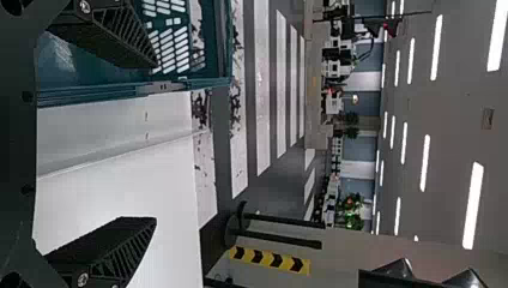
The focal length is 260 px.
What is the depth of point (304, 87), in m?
6.285
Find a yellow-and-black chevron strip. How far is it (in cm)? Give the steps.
Position in the image: (267, 259)
Edges: (230, 251), (309, 268)
Span in pixels = sqrt((309 - 230)**2 + (268 - 251)**2) = 81 px
Physical span ~ 76.7 cm
Distance from the camera = focal length * physical span / span in pixels = 260 * 76.7 / 81 = 246.2 cm
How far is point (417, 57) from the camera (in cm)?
671.0
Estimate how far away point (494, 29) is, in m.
3.139
